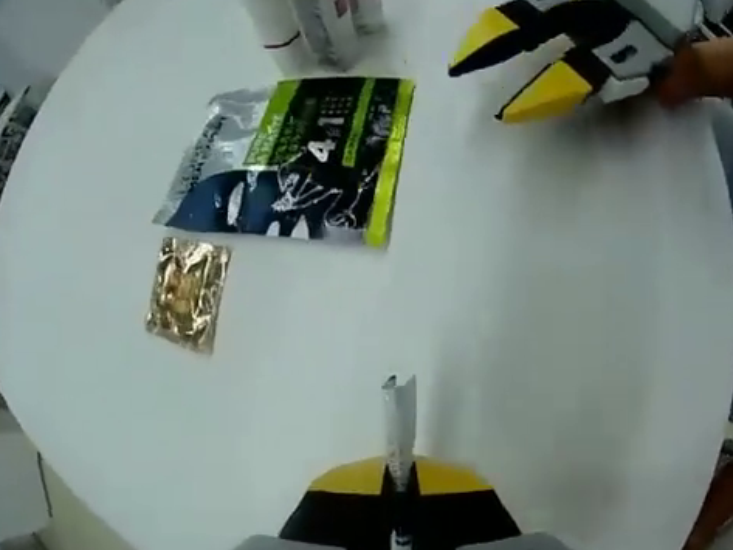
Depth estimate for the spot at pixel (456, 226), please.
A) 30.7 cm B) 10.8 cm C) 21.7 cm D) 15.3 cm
D
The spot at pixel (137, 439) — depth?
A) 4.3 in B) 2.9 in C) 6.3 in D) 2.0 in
C
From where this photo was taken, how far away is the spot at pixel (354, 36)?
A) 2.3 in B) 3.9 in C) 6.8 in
C
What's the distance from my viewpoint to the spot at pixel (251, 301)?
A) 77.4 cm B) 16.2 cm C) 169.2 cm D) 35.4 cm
B
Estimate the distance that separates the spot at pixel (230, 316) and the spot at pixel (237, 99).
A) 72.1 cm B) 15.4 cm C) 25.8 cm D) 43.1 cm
B
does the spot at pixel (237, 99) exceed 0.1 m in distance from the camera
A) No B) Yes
B
